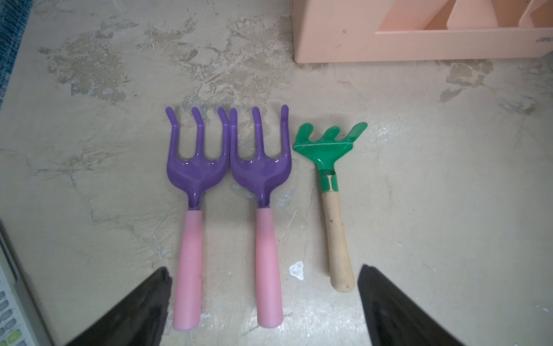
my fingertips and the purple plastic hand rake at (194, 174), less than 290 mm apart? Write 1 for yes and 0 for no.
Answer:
1
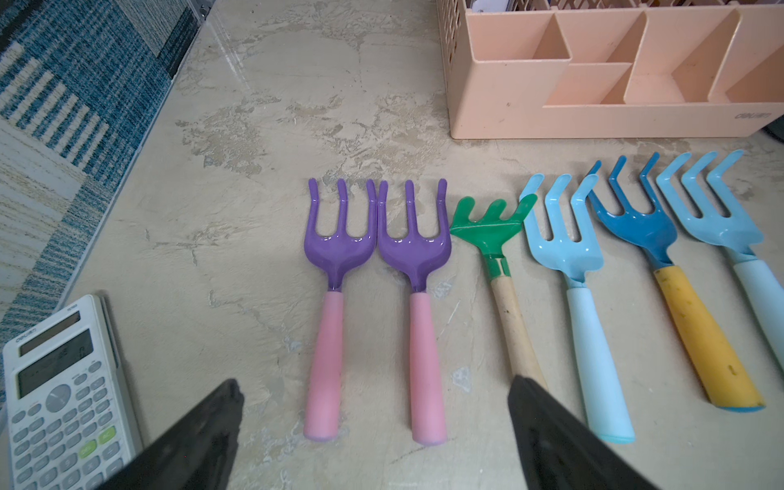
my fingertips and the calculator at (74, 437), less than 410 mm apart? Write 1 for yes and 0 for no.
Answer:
1
